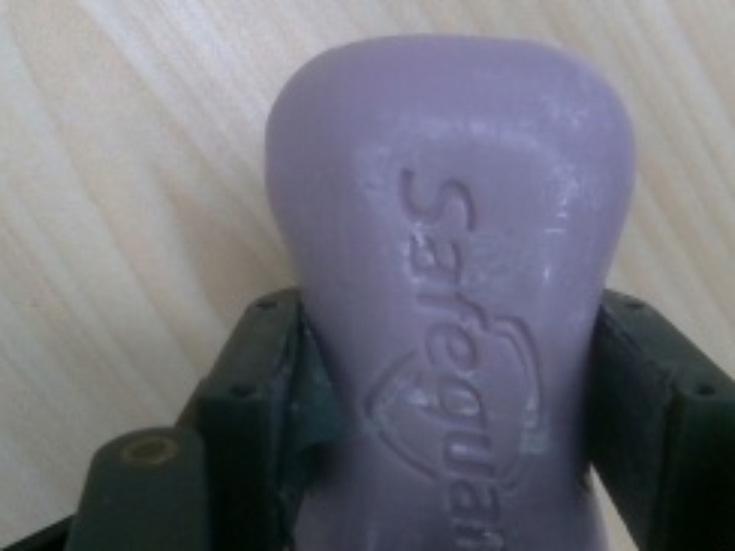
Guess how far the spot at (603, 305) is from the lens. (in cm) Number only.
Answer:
8.8
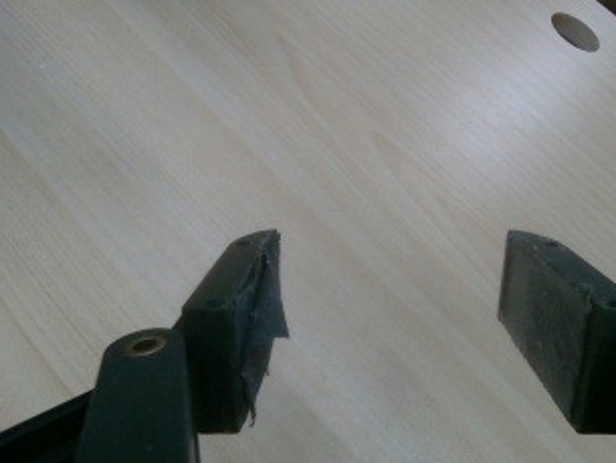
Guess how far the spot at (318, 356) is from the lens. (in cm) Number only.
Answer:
17.7
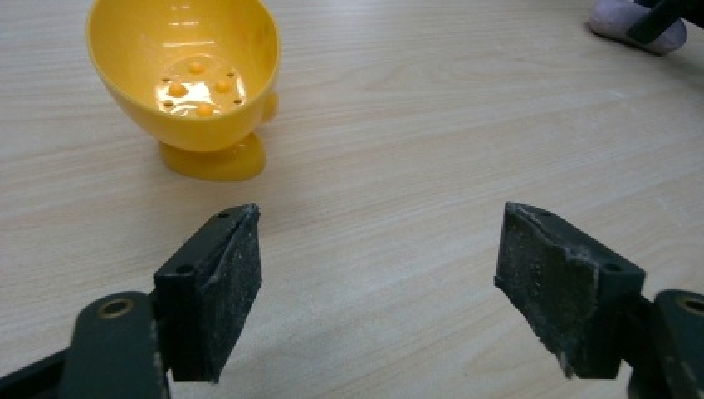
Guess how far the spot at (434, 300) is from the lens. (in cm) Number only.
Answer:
15.7
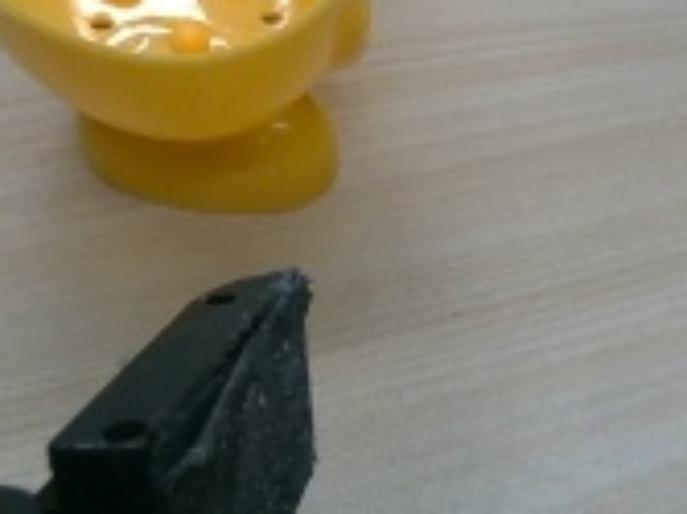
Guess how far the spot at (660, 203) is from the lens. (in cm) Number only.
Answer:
18.9
